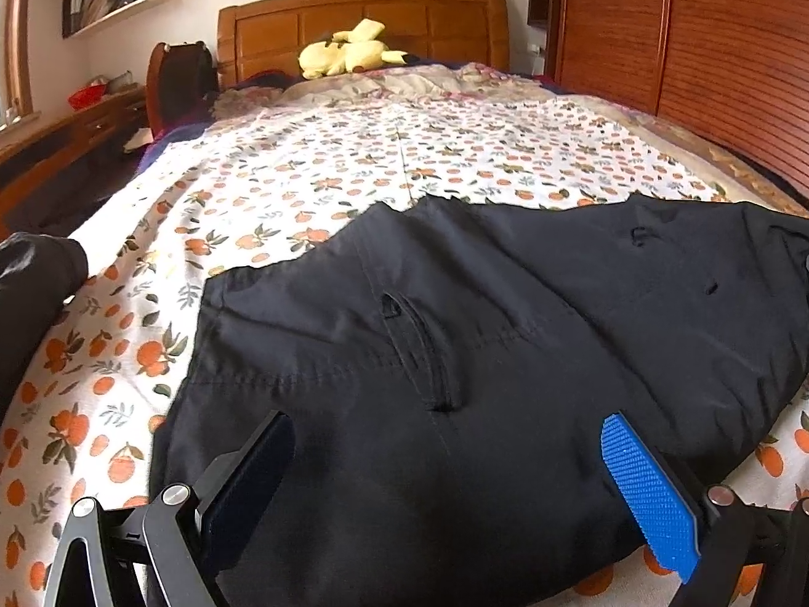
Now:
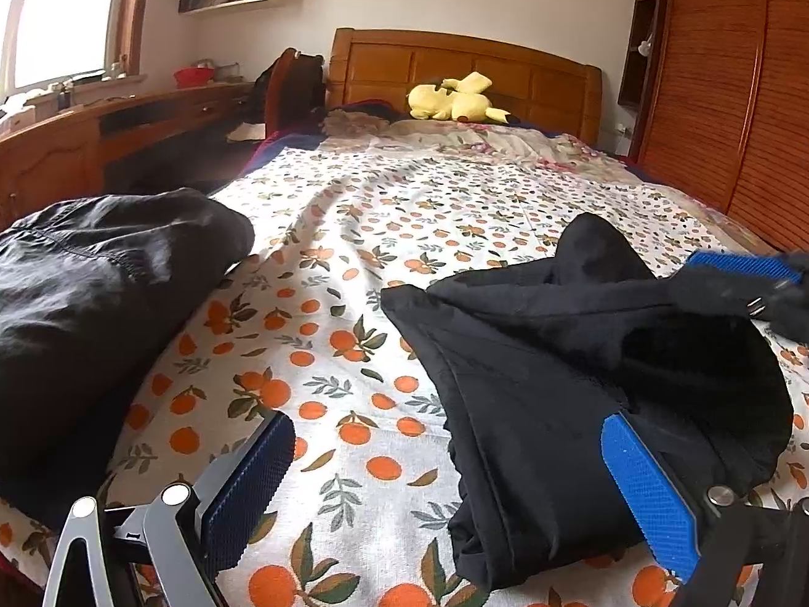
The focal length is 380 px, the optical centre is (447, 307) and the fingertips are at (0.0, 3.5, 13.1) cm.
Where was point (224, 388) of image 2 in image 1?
[43, 433]
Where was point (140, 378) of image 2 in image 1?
out of view
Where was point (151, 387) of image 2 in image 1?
[3, 442]
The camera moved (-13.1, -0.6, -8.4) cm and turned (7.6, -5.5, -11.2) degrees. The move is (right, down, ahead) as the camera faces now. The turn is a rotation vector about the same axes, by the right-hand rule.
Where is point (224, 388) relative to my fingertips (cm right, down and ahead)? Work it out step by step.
Match in image 1: (43, 433)
Lens distortion: too large to triangulate
Depth ≈ 24.3 cm
Right of the camera ≈ -16.6 cm
Down from the camera ≈ 6.0 cm
Offset = (right, down, depth) - fingertips = (-16.6, 6.0, 24.3) - (0.0, 3.5, 13.1) = (-16.6, 2.5, 11.2) cm
Between the fingers? no
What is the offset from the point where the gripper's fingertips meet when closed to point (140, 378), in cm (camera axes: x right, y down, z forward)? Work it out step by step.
Match in image 1: out of view, so can't triangulate
Depth ≈ 21.8 cm
Right of the camera ≈ -23.7 cm
Down from the camera ≈ 5.4 cm
Offset = (right, down, depth) - fingertips = (-23.7, 5.4, 21.8) - (0.0, 3.5, 13.1) = (-23.7, 1.9, 8.7) cm
Between the fingers? no
